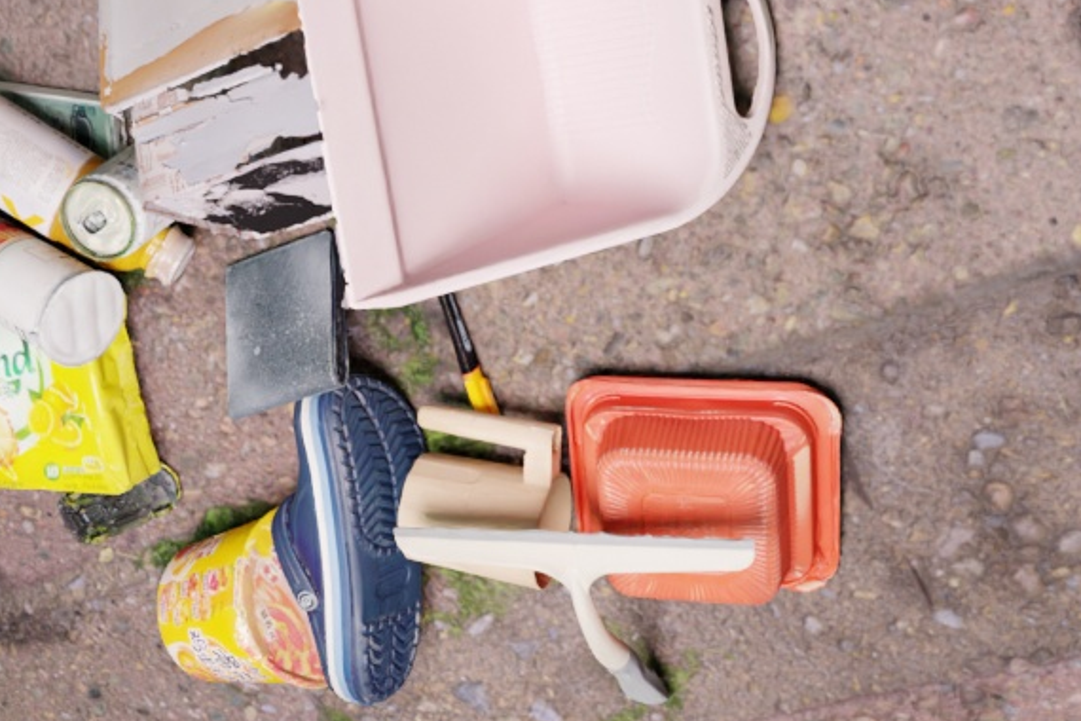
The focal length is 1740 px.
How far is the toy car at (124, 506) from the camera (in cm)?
138.1
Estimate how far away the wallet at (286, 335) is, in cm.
122.0
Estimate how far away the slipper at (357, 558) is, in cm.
126.6
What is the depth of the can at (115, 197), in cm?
117.0
